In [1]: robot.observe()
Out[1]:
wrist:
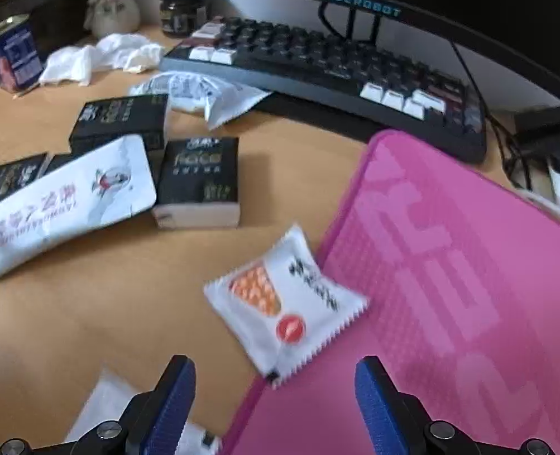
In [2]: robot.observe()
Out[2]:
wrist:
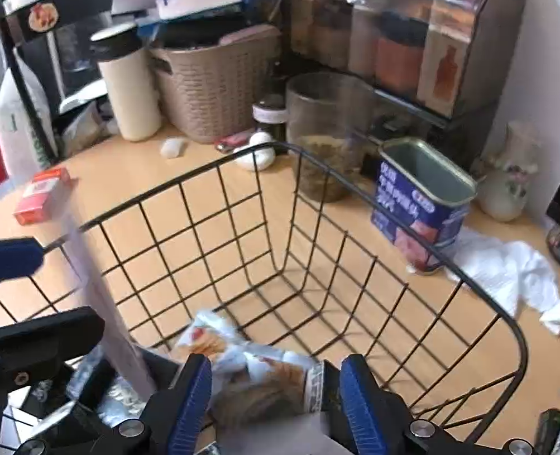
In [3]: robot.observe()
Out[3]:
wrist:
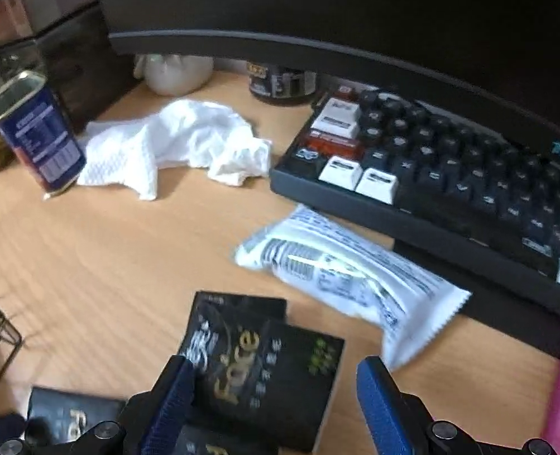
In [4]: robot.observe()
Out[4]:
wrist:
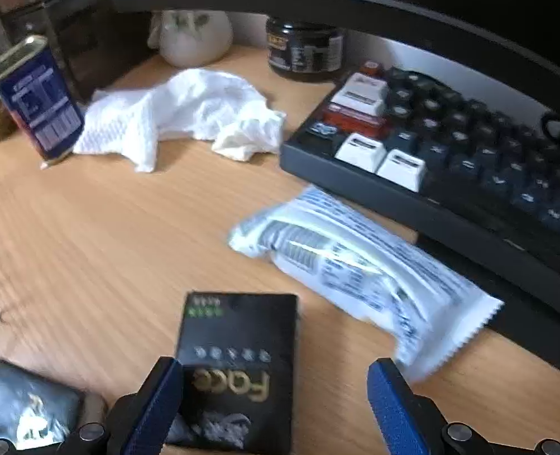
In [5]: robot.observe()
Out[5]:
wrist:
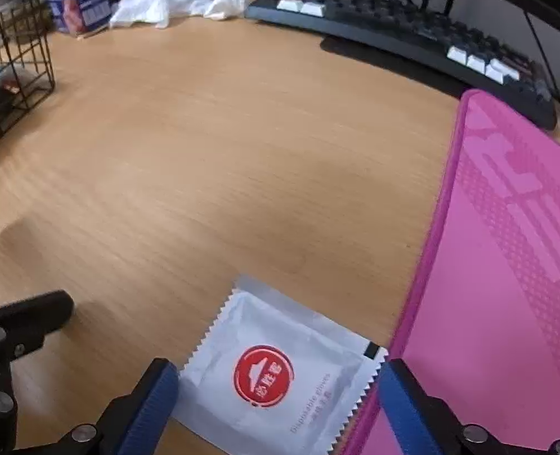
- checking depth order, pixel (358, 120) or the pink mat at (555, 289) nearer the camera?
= pink mat at (555, 289)
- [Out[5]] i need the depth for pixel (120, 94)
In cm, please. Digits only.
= 22.1
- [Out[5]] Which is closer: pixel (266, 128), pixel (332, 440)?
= pixel (332, 440)
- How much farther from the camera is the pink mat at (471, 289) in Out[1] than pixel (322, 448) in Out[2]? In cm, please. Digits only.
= 2.7
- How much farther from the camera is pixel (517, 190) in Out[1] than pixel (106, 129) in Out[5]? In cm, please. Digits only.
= 5.2
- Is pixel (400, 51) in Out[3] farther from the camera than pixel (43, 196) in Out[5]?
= No.
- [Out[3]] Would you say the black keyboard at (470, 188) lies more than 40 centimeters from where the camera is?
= No.
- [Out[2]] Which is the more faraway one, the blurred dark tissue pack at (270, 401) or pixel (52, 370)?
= blurred dark tissue pack at (270, 401)
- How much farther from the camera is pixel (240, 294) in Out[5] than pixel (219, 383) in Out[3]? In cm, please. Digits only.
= 2.1
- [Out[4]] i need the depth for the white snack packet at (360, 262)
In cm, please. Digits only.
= 12.3
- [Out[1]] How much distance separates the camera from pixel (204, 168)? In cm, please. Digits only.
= 19.3
